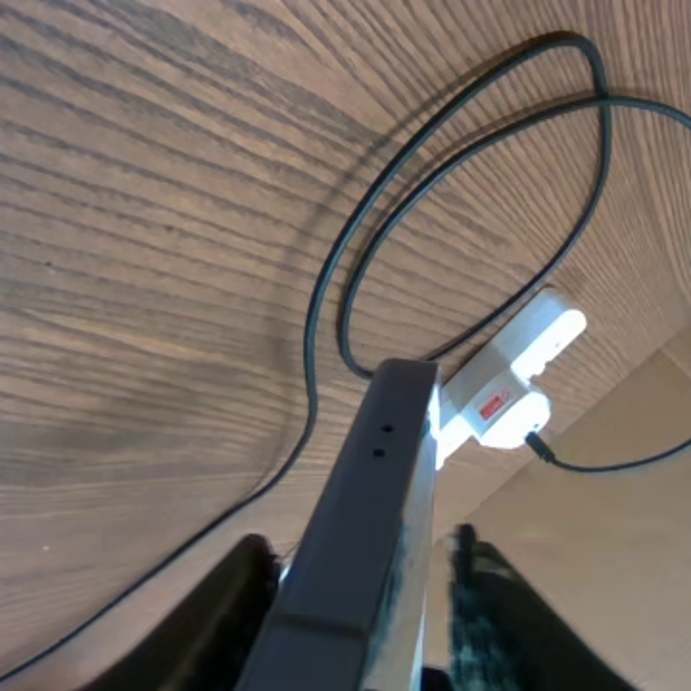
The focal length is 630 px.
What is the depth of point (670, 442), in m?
0.723
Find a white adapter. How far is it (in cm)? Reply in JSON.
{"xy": [494, 405], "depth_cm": 40.8}
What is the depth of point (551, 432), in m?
0.749
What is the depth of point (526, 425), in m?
0.427
